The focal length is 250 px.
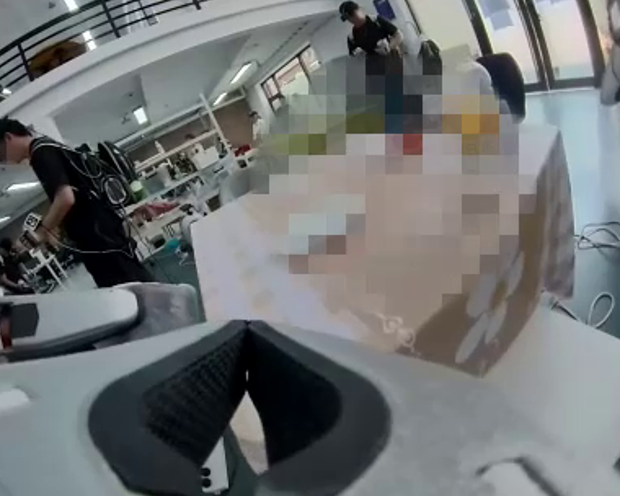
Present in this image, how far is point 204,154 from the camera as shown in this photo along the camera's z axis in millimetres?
2835

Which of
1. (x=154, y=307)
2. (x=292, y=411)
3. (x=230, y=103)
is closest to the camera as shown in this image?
(x=292, y=411)

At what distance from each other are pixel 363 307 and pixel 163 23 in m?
3.797

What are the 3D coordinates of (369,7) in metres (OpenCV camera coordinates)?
(1.288, -3.951, 3.058)

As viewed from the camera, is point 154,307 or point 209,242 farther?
point 209,242

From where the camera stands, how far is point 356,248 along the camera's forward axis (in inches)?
13.65

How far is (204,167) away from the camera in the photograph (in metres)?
2.859

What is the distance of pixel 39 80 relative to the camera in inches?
52.78

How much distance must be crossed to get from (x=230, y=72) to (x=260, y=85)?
72.4cm

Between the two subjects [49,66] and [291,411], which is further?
[49,66]

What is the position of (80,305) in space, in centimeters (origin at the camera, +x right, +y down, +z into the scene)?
(-12.3, 4.0, 10.1)

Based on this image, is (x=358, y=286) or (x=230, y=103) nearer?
(x=358, y=286)

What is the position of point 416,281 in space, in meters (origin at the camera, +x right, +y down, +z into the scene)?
(0.112, 0.037, 0.265)

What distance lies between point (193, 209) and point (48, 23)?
3473 mm

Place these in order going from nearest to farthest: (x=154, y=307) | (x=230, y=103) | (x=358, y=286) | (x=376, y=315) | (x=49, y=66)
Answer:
(x=154, y=307), (x=376, y=315), (x=358, y=286), (x=49, y=66), (x=230, y=103)

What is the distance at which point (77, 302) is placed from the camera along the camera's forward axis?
0.331ft

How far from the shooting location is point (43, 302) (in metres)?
0.086

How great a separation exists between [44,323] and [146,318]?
0.060 metres

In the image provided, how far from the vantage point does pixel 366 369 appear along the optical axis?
0.079m

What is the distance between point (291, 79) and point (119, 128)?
3.695 m

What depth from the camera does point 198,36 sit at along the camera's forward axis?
2268 millimetres

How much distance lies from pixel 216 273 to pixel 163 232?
3479mm

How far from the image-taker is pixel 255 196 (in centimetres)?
71.6
